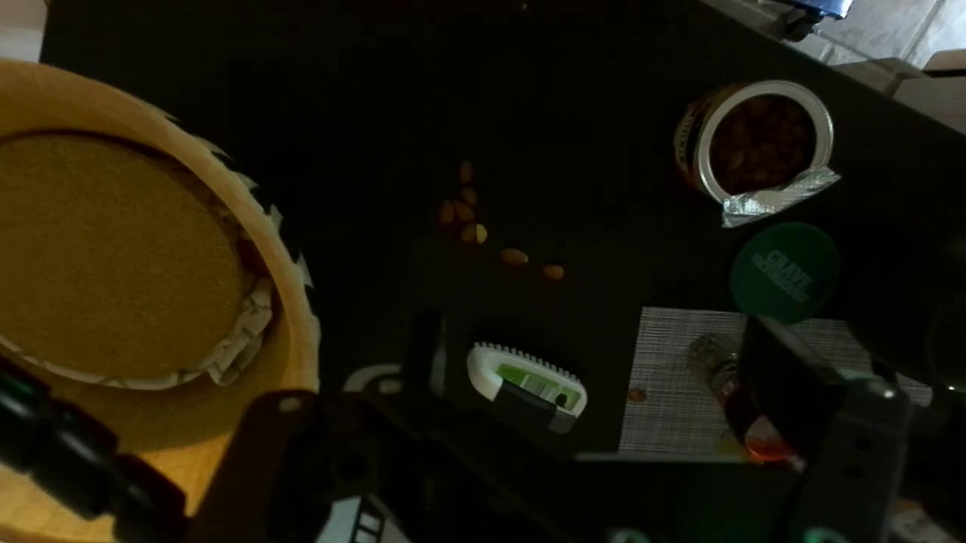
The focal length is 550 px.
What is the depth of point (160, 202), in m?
0.356
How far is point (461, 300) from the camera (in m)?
0.467
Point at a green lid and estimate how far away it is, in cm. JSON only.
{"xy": [785, 272], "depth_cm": 44.1}
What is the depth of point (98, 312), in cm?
38.9
